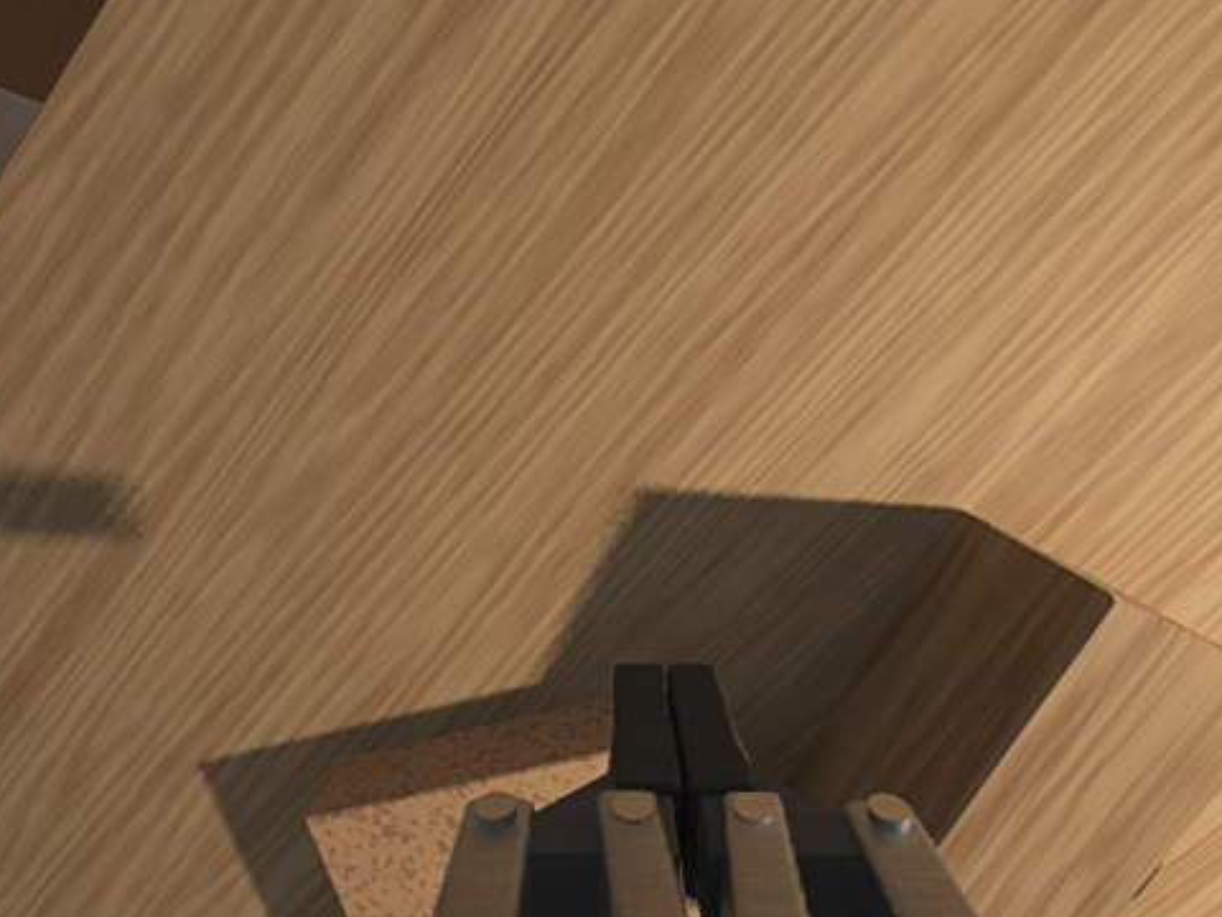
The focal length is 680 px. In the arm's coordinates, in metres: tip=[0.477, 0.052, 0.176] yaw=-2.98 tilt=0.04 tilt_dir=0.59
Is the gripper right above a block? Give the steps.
Block: at (1037, 737)
Where the gripper would land: (649, 532)
Error right in the picture ≈ 0.081 m
Error up in the picture ≈ -0.022 m
Picture right, in the arm's axes = (cos(yaw), sin(yaw)) = (cos(-2.98), sin(-2.98)) = (-0.987, -0.161)
Picture up, in the arm's axes = (-sin(yaw), cos(yaw)) = (0.161, -0.987)
Move = error right × picture right + error up × picture up = 0.081 × (-0.987, -0.161) + (-0.022) × (0.161, -0.987) = (-0.083, 0.009) m
New position = tip + move = (0.477, 0.052) + (-0.083, 0.009) = (0.394, 0.061) m
Distance to move = √((-0.083)² + 0.009²) = 0.083 m
Lined up (within 0.02 m)? 0.083 ≥ 0.02, so no
